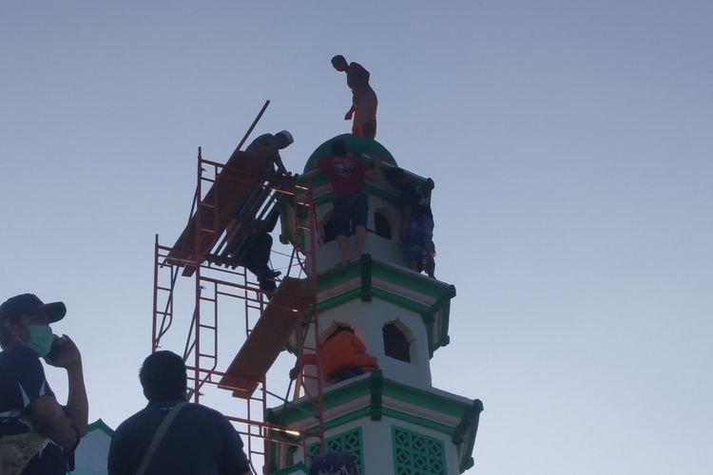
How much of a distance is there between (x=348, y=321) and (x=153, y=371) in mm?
11218

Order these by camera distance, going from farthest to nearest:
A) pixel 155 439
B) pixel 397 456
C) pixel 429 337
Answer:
pixel 429 337, pixel 397 456, pixel 155 439

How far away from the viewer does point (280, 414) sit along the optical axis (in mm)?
15078

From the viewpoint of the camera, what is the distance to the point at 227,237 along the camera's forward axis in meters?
15.9

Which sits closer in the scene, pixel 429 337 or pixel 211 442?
pixel 211 442

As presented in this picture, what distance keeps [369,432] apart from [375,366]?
1.09 m

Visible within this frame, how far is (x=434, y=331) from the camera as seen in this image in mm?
17594

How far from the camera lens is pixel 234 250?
1580 centimetres

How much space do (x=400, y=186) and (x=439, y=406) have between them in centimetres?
439

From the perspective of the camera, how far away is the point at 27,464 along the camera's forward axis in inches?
203

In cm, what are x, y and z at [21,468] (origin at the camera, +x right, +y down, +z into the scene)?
(-149, 103, 511)

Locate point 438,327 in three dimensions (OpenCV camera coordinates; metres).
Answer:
(1.27, 1.38, 17.70)

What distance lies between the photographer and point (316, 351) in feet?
49.8

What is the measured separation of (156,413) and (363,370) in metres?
10.3

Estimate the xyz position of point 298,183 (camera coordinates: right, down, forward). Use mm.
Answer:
(-798, -745, 15938)

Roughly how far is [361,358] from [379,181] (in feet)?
13.5

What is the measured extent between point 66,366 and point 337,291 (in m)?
11.1

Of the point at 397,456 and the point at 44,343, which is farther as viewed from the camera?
the point at 397,456

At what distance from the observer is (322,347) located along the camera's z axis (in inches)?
622

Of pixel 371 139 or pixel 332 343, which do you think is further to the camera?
pixel 371 139

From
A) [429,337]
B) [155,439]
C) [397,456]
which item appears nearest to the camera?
[155,439]

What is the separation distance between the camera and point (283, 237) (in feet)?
62.3

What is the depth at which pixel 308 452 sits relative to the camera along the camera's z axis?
15.0m
